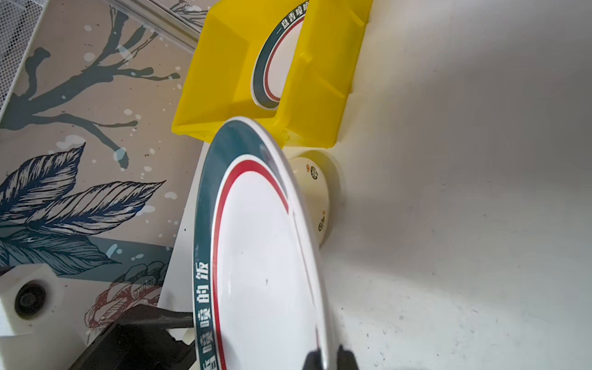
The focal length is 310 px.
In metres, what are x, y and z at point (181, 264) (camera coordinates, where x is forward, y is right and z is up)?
(0.659, -0.230, -0.153)

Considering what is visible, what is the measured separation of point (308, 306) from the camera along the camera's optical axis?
0.410ft

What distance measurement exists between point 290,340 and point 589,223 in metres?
0.21

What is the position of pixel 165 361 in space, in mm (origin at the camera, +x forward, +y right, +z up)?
(257, -103, -132)

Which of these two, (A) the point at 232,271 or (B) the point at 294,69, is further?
(B) the point at 294,69

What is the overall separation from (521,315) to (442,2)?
0.998 ft

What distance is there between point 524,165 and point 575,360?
0.427 ft

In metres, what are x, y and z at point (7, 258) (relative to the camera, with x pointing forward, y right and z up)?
(0.617, -0.515, -0.126)

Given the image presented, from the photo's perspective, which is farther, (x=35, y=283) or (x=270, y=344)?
(x=35, y=283)

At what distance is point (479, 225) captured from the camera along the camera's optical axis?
9.42 inches

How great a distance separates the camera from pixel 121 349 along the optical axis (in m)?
0.24

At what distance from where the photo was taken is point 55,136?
647mm

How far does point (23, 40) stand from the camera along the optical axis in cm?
57.8

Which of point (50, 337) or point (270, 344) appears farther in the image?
point (50, 337)

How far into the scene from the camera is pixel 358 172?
0.35m

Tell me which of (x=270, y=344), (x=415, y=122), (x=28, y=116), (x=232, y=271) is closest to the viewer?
(x=270, y=344)

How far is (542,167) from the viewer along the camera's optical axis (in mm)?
215

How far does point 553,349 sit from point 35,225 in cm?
79.7

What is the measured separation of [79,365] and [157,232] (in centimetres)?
56.8

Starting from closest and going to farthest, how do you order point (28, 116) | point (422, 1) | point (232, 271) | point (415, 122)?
point (232, 271) < point (415, 122) < point (422, 1) < point (28, 116)

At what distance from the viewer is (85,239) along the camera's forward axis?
0.68m

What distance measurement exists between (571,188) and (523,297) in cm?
8.1

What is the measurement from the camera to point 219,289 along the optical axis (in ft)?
0.71
